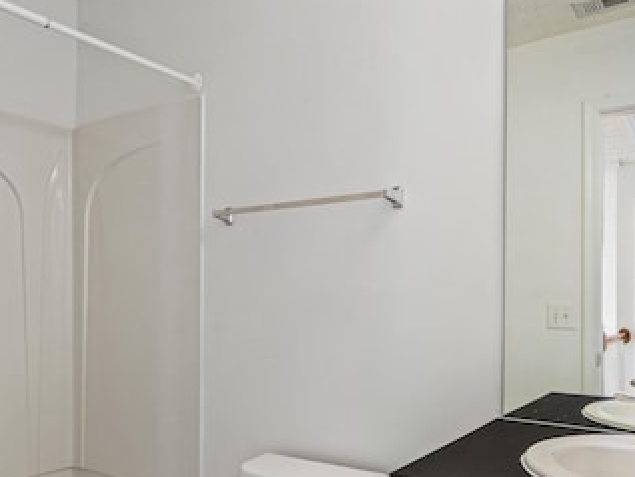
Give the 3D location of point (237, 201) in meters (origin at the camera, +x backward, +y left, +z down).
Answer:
(-2.05, 0.27, -0.12)

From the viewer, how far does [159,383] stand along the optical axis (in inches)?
87.0

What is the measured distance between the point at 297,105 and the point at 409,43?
399 mm

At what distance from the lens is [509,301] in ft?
4.99

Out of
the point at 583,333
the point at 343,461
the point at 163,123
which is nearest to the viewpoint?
the point at 583,333

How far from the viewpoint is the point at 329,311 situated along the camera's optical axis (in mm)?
1799

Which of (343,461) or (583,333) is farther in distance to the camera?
(343,461)

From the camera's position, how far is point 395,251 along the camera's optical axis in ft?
5.56

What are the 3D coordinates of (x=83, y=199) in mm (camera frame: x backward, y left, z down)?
(-2559, 996, -156)

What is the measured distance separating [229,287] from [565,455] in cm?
122

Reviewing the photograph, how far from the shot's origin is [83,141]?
8.52 ft

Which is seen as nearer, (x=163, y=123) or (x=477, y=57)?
(x=477, y=57)

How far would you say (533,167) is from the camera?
1548 mm

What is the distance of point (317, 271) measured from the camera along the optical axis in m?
1.84

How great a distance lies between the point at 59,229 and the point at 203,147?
0.84 m

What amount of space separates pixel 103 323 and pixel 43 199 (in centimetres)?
58

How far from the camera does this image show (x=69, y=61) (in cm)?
266

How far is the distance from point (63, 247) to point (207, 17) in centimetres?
112

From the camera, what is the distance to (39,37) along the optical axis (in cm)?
255

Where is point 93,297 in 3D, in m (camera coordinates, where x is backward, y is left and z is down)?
(-2.49, 0.94, 0.26)

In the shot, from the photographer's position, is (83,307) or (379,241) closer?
(379,241)

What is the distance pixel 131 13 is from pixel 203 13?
1.38 ft

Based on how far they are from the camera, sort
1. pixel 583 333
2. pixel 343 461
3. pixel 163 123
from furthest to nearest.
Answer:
1. pixel 163 123
2. pixel 343 461
3. pixel 583 333
